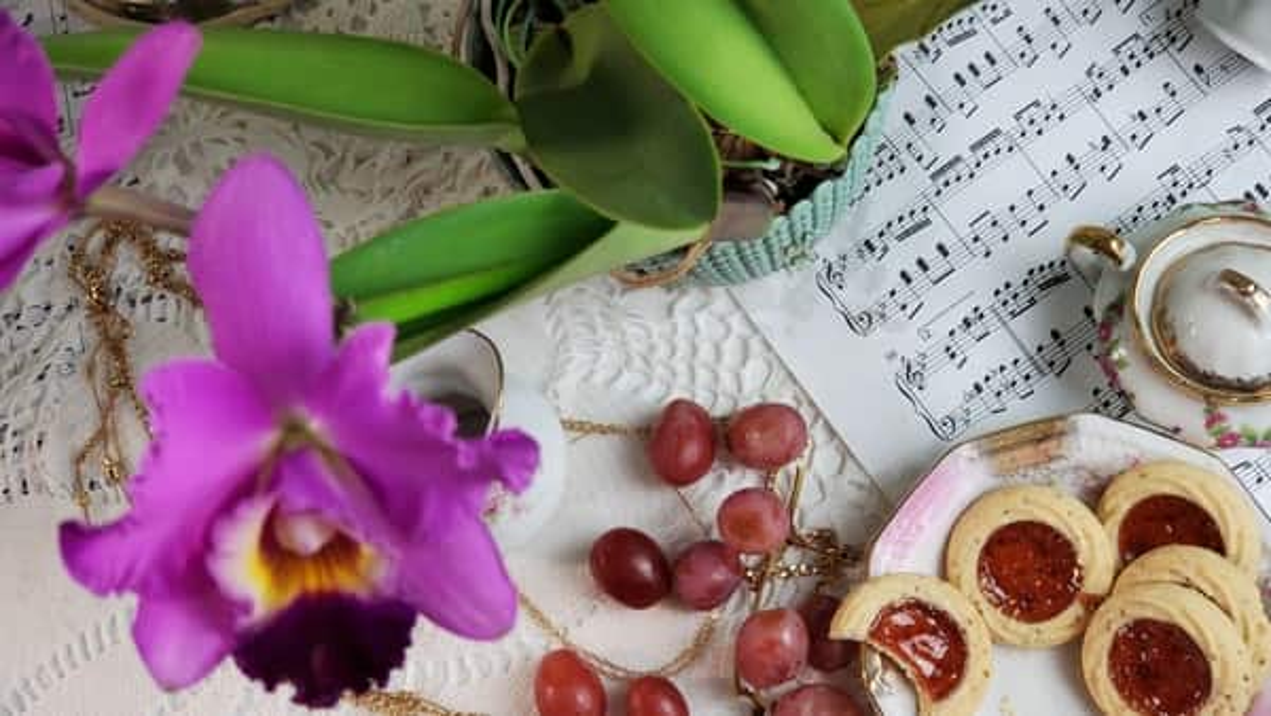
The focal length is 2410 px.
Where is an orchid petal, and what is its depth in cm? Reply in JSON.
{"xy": [263, 278], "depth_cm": 51.5}
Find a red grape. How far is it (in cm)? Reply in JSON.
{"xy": [683, 443], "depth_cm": 76.3}
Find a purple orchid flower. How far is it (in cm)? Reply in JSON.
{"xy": [295, 479], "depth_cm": 51.7}
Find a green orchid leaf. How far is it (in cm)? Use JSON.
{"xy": [327, 83], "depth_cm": 60.0}
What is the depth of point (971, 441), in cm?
75.5
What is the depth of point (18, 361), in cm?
80.0
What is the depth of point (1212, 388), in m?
0.750
